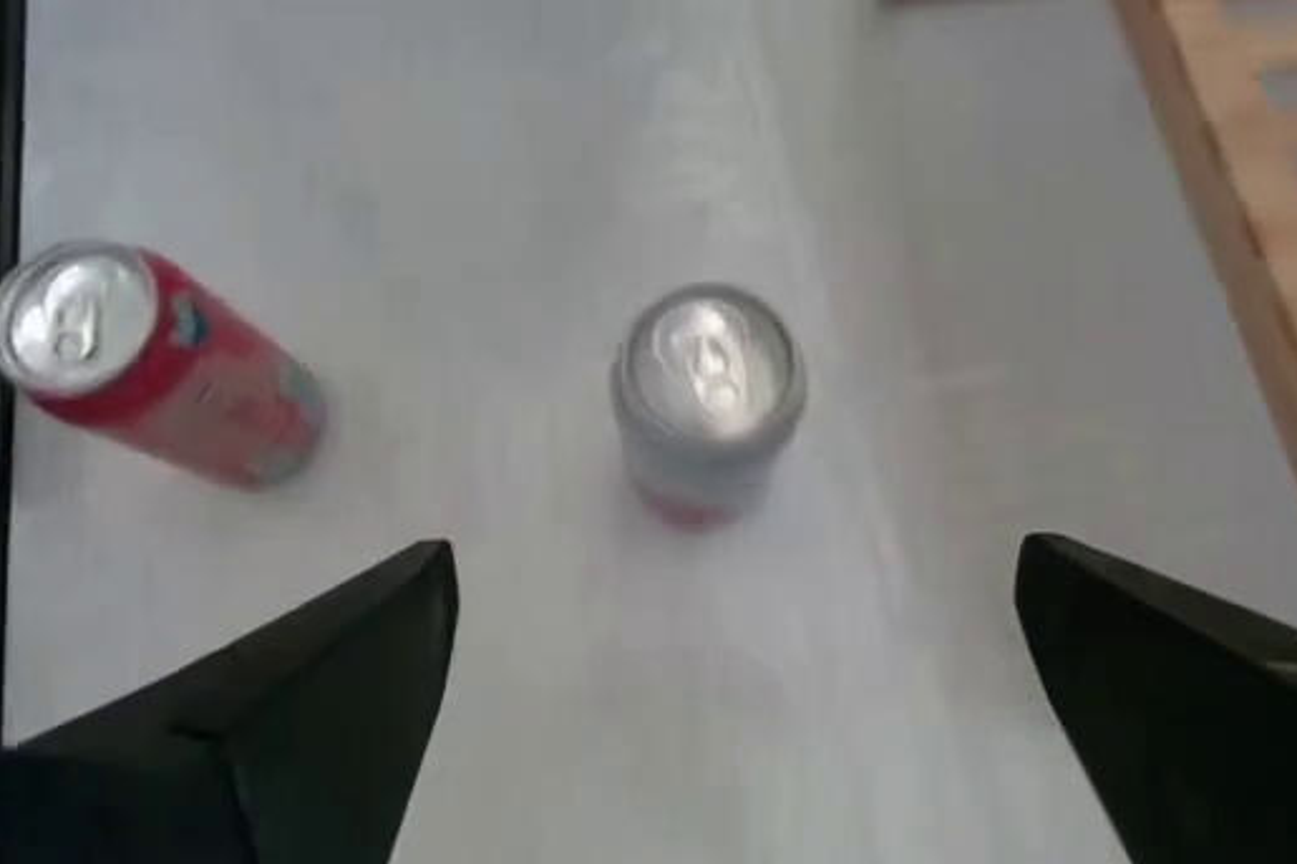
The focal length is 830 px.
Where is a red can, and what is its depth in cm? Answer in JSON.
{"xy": [147, 361], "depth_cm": 26.3}
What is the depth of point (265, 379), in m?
0.32
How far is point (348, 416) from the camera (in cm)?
38.5
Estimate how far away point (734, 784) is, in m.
0.34
